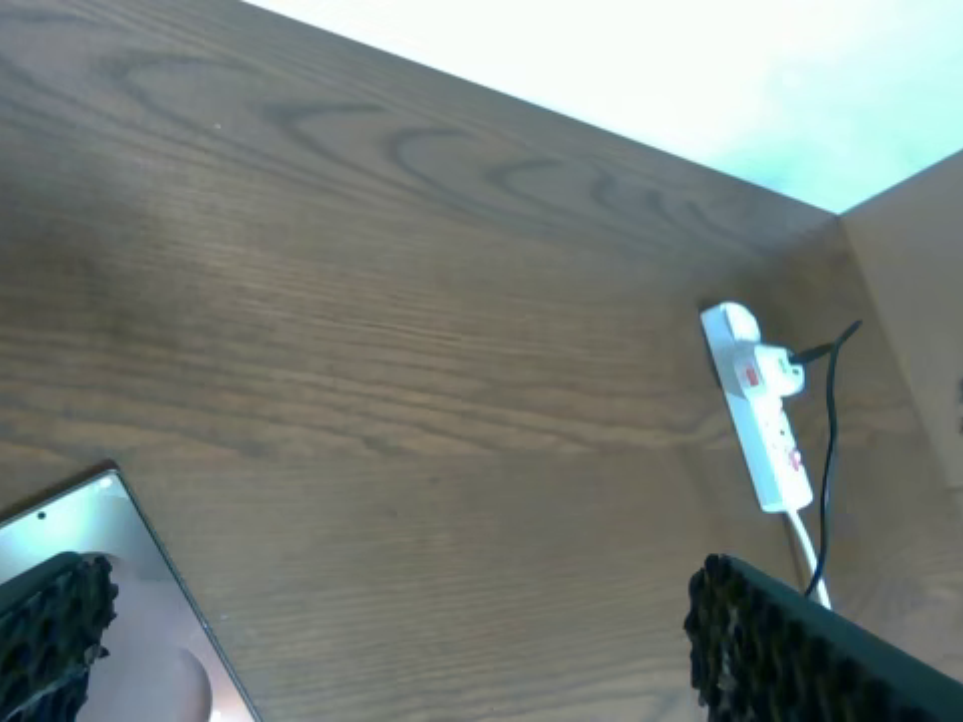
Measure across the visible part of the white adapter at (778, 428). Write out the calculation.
True span ≈ 20.2 cm
Edges: (737, 304), (804, 506)
Apparent span = sqrt((804 - 737)^2 + (506 - 304)^2) = 213 px
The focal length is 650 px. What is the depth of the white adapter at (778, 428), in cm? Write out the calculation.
Distance = focal length * true span / apparent span = 650 * 20.2 / 213 = 61.6 cm
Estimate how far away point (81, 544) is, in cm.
30.0
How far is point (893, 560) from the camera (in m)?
0.702
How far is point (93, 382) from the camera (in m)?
0.339
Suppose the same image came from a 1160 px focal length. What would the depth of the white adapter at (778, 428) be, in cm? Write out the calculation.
Distance = focal length * true span / apparent span = 1160 * 20.2 / 213 = 110.0 cm
